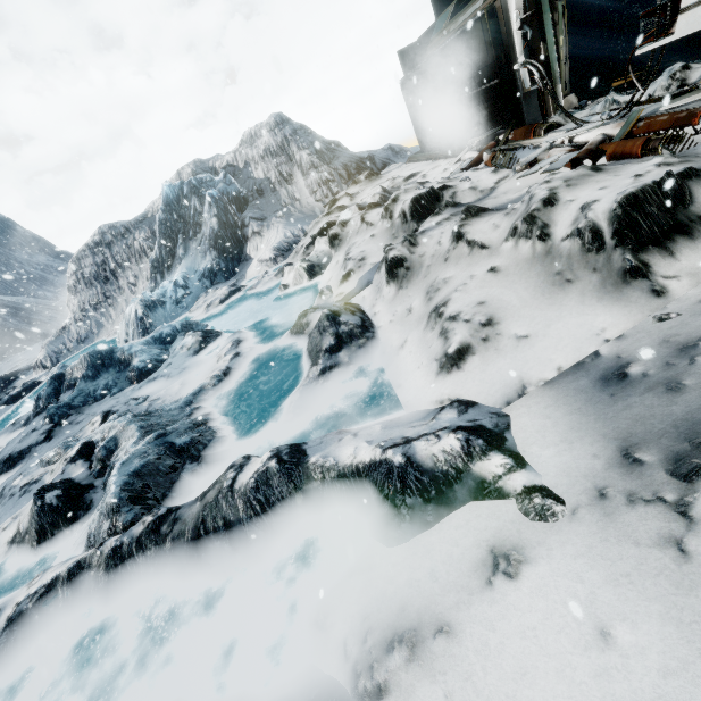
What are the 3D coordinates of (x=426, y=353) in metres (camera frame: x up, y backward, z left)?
(-0.04, -4.72, -0.98)

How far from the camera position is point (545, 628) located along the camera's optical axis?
2.02 metres

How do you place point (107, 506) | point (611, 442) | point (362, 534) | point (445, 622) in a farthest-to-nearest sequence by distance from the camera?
point (107, 506) > point (362, 534) > point (611, 442) > point (445, 622)

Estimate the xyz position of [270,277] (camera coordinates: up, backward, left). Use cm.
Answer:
(263, -1311, 288)

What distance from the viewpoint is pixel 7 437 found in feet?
37.0

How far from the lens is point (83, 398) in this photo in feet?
31.9

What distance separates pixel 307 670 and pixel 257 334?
7315mm

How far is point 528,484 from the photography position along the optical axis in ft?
8.83

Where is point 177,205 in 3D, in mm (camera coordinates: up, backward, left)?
(7854, -19554, 9335)

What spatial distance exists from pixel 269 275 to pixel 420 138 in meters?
8.81

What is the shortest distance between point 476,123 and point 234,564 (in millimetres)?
12520

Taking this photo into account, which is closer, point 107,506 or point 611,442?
point 611,442

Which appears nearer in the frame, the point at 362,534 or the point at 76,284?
the point at 362,534

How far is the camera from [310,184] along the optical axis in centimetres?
1823

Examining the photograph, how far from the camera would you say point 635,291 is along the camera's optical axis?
3499mm

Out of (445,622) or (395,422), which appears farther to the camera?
(395,422)

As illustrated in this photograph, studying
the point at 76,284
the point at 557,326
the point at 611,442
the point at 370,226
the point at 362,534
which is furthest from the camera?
the point at 76,284

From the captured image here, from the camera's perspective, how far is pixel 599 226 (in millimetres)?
3699

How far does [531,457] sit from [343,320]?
12.9 feet

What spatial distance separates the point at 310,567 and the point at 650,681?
2515 millimetres

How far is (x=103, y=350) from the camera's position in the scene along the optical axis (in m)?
10.5

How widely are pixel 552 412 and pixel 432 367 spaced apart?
5.05 ft

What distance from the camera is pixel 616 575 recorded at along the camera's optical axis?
6.54 ft
